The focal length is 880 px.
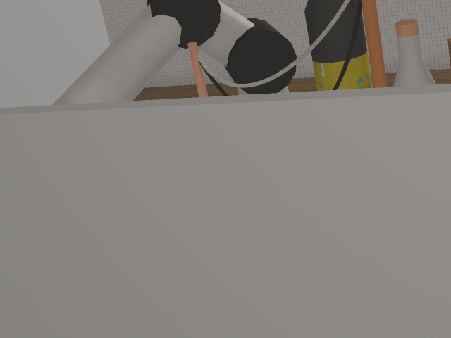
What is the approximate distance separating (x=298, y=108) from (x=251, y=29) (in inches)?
27.89

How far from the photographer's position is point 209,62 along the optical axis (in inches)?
77.94

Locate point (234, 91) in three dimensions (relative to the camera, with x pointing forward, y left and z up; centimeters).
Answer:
(190.4, -1.9, 16.8)

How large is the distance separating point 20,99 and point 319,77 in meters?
3.749

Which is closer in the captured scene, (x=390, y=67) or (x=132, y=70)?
(x=132, y=70)

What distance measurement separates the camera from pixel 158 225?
815 mm

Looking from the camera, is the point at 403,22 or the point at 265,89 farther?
the point at 265,89

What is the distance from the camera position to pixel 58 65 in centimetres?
477.8

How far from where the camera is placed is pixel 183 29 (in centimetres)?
135.5

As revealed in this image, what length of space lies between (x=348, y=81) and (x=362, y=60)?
0.039m

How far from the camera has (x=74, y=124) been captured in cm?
80.9

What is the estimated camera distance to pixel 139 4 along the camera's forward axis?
1.998m

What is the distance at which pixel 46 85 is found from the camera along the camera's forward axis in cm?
483.9

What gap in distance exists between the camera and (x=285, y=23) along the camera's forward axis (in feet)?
6.109

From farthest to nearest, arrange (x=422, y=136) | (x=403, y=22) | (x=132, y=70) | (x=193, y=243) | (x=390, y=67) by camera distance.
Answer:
(x=390, y=67) → (x=132, y=70) → (x=403, y=22) → (x=193, y=243) → (x=422, y=136)

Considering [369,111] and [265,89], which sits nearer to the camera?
[369,111]

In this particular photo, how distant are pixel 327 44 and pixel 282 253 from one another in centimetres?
65.5

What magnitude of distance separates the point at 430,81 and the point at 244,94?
1.124 feet

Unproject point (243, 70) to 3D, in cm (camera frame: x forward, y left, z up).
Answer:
(138.9, -2.8, 15.6)

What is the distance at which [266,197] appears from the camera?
751mm

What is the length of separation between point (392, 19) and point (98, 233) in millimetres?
1077

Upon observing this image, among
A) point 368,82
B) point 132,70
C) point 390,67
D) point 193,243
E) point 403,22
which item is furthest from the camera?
point 390,67

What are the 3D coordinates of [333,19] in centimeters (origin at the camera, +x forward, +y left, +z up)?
(100.6, -12.3, 17.1)
